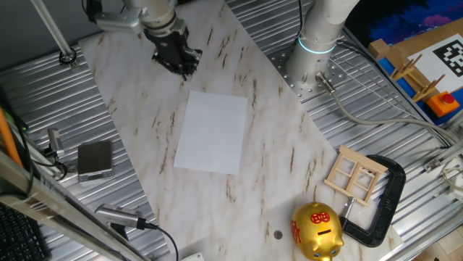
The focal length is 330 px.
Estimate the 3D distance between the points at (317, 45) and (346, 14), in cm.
12.8
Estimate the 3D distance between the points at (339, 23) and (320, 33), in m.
0.06
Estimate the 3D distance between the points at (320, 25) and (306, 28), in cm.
5.9
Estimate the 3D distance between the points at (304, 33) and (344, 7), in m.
0.16
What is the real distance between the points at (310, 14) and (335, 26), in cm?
8.1
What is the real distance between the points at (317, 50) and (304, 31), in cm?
7.4
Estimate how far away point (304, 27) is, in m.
1.04
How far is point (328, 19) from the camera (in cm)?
94.9
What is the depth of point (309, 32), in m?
1.03
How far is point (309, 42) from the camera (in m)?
1.05
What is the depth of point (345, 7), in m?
0.92
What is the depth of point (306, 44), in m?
1.07
